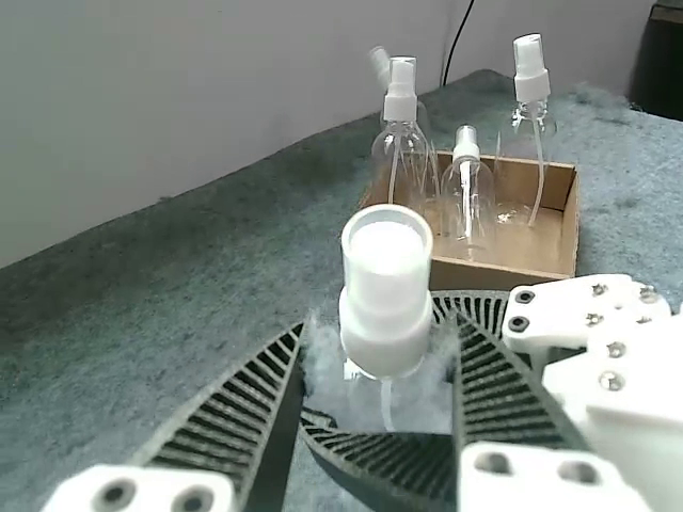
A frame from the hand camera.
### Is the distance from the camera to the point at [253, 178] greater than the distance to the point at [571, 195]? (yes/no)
Yes

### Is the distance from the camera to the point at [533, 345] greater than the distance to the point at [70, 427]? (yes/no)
No

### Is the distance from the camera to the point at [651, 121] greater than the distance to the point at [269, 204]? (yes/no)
Yes

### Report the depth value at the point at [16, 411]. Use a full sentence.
The camera sees the point at [16, 411] at a depth of 29.8 cm.

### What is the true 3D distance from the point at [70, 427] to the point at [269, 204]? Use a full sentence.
Measured point to point, the point at [70, 427] and the point at [269, 204] are 25.0 cm apart.

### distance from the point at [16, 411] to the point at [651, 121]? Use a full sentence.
The real-world distance between the point at [16, 411] and the point at [651, 121] is approximately 65.1 cm.

